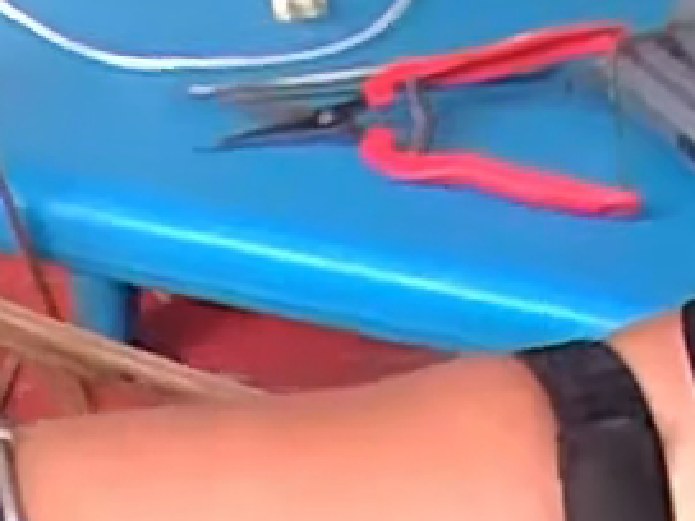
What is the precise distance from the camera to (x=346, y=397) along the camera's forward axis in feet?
1.279

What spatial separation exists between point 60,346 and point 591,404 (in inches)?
6.45

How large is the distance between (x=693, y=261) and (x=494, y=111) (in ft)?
0.454

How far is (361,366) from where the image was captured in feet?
2.237

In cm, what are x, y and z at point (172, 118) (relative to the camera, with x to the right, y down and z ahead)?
(-7.7, -6.2, 73.5)

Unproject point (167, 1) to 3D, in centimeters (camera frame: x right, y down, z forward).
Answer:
(-10.2, -14.8, 95.5)

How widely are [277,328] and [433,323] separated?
0.252ft

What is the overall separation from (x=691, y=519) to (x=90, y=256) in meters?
0.378

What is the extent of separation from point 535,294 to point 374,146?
0.351ft

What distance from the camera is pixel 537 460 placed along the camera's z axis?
0.362 m

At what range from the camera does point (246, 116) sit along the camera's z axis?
0.735 metres

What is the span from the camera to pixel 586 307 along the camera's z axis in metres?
0.651

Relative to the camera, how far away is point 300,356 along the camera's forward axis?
69.6cm

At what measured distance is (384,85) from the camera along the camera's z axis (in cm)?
73.5

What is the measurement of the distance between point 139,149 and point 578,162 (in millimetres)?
191

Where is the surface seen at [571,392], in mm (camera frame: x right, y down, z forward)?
(48, 29, 375)

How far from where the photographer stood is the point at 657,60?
2.402 ft

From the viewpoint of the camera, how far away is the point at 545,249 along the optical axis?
677mm
